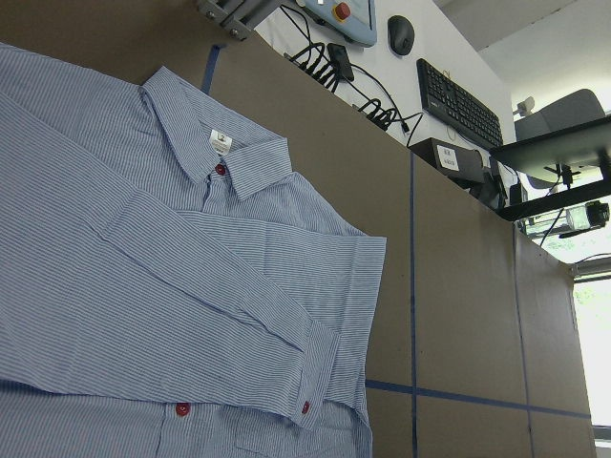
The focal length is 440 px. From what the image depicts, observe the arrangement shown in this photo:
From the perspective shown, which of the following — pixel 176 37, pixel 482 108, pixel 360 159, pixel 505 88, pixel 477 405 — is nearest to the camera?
pixel 176 37

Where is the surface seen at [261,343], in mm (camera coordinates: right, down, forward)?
(-47, 117, 461)

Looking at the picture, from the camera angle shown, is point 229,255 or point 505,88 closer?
point 229,255

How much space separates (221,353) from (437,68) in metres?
1.06

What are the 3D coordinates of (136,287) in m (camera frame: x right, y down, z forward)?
(-0.146, 0.049, 0.384)

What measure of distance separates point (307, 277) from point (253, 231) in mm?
90

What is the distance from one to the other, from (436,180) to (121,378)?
652 millimetres

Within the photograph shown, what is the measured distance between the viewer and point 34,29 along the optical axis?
37.6cm

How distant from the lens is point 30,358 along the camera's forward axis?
1.012 ft

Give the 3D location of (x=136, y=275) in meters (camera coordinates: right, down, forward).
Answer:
(-0.148, 0.038, 0.386)

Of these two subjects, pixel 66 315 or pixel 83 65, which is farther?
pixel 83 65

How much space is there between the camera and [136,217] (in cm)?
39.8

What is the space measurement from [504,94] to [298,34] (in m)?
1.06

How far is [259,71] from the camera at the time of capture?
0.56m

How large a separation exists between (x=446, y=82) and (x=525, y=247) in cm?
47.9

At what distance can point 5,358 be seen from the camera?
0.29 m

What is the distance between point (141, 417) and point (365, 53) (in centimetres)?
84.1

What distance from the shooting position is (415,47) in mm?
1143

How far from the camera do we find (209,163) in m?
0.47

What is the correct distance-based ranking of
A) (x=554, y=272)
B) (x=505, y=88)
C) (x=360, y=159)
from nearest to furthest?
1. (x=360, y=159)
2. (x=554, y=272)
3. (x=505, y=88)

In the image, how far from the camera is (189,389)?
0.39 m

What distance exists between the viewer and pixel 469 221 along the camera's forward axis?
0.89m

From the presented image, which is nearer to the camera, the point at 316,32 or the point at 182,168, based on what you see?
the point at 182,168
